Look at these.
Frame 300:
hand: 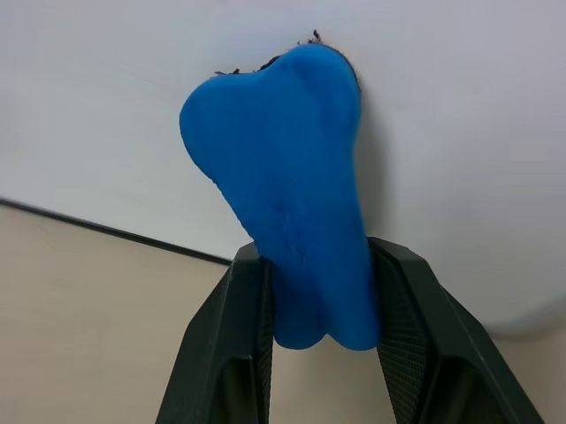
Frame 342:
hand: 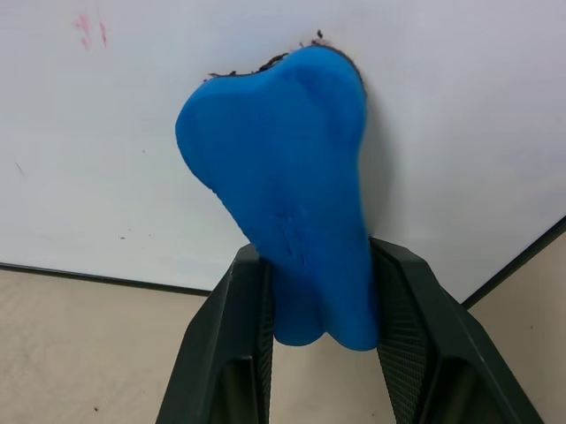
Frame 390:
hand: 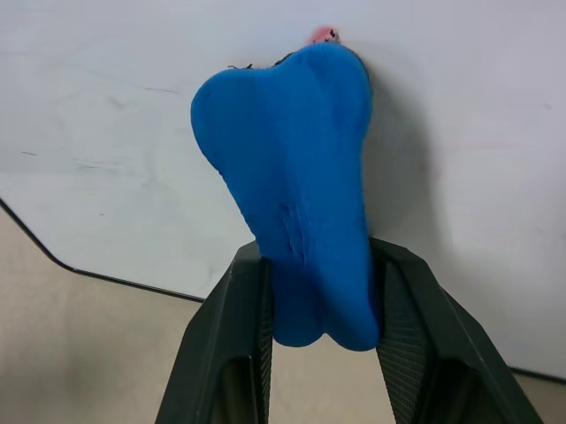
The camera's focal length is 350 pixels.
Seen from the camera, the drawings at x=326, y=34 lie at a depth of 7.7 cm.
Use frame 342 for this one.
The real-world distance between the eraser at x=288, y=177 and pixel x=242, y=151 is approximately 1.1 cm.
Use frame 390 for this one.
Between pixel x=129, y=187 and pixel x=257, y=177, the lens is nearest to pixel x=257, y=177.
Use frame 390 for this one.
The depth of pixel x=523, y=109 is 7.3 cm.
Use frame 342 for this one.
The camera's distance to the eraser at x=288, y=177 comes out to 7.0 cm.
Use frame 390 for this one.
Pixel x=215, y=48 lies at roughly 8.4 cm from the camera.
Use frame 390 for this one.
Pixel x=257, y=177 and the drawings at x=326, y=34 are 3.5 cm apart.
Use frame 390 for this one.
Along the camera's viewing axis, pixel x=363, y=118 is 6.9 cm out.
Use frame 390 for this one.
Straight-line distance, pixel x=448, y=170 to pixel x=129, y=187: 9.8 cm.
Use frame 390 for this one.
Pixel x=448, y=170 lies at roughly 8.5 cm from the camera.
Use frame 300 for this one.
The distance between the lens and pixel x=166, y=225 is 12.5 cm.
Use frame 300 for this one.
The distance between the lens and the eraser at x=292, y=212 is 7.5 cm.
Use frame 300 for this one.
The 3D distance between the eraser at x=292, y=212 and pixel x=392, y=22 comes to 4.4 cm.
